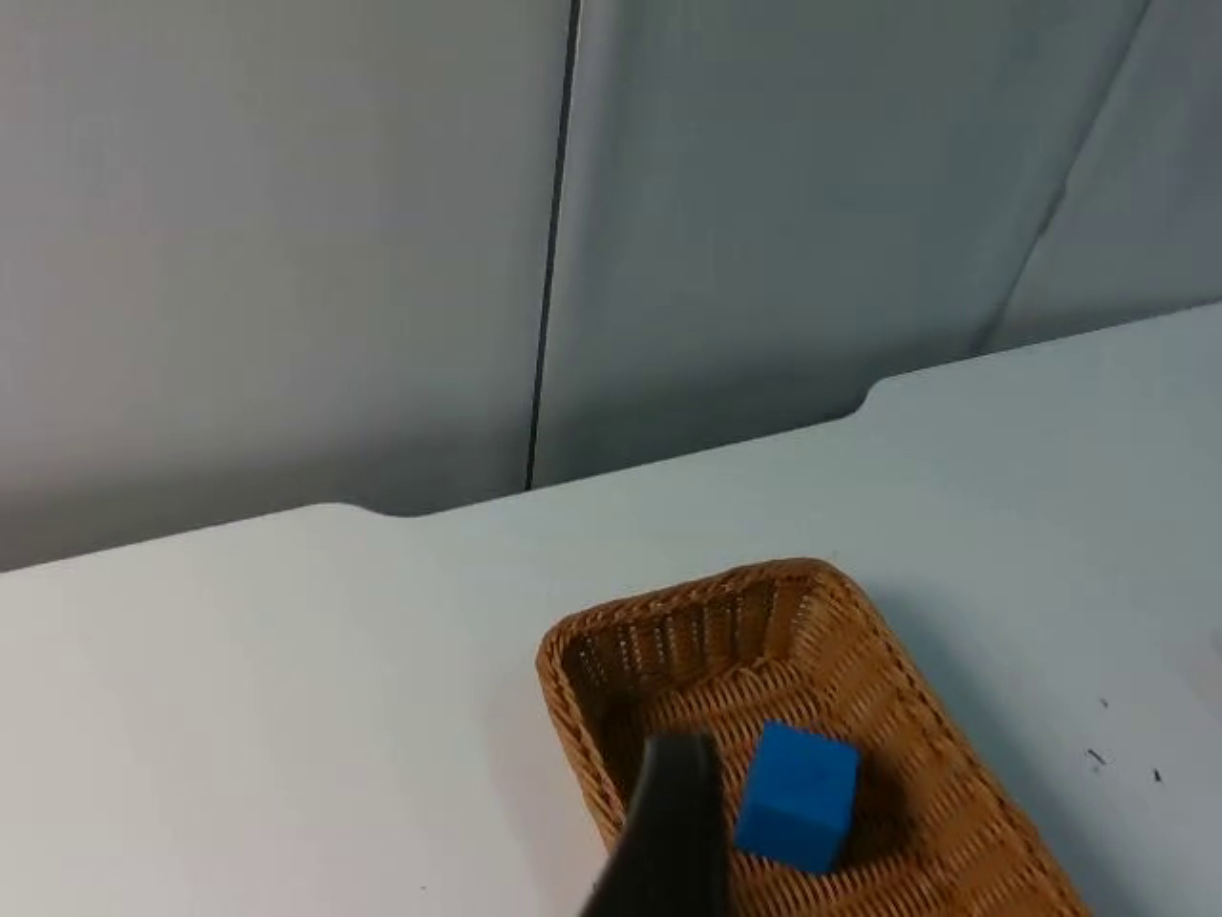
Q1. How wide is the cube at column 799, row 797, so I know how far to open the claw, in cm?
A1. 5.2 cm

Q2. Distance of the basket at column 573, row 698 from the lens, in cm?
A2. 59.5 cm

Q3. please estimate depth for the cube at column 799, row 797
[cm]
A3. 57.2 cm

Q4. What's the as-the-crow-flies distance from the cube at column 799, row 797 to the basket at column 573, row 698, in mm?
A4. 121 mm

